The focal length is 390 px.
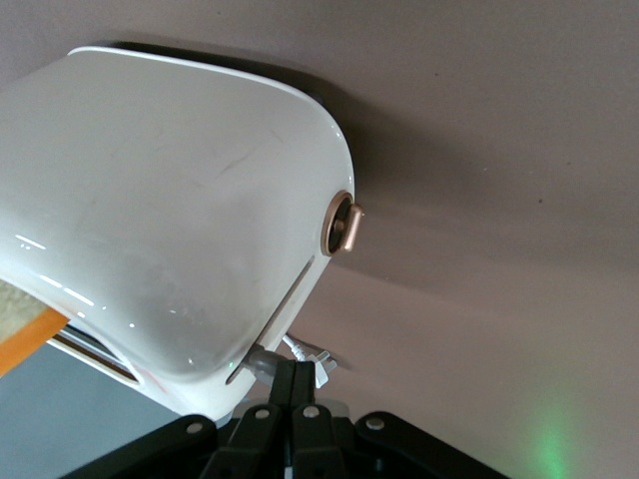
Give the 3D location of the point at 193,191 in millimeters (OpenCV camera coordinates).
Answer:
(-54, -20, 157)

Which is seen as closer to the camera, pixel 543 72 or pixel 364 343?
pixel 543 72

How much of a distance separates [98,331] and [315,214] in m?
0.109

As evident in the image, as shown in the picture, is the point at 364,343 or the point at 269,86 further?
the point at 364,343

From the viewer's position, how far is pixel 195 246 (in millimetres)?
147

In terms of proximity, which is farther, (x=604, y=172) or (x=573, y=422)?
(x=573, y=422)

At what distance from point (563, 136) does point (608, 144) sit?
19mm

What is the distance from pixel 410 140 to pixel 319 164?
5.8 centimetres

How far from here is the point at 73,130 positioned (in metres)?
0.185

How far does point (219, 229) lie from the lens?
6.07 inches

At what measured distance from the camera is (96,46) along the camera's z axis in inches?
10.80

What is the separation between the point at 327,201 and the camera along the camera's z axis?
0.688ft

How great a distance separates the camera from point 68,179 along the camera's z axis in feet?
0.521

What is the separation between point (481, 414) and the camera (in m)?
0.405

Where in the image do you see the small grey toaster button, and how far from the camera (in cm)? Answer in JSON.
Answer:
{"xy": [257, 361], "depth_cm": 16.4}

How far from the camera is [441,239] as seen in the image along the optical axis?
0.851 feet

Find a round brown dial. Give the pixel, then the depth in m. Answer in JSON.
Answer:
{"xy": [342, 224], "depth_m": 0.224}

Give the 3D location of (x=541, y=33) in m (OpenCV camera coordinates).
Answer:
(0.090, -0.086, 0.157)

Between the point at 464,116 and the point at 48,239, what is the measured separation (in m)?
0.193
